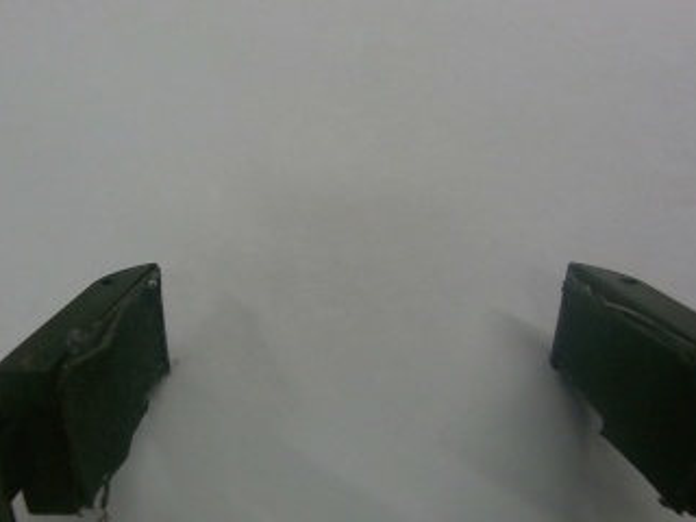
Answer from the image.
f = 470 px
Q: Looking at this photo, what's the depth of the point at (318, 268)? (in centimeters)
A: 11.6 cm
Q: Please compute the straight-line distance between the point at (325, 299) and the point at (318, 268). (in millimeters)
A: 9 mm
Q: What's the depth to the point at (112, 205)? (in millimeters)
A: 126 mm
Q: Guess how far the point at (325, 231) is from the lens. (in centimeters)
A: 12.3 cm
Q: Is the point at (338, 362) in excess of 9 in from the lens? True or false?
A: False
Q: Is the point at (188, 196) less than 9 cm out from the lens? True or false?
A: False
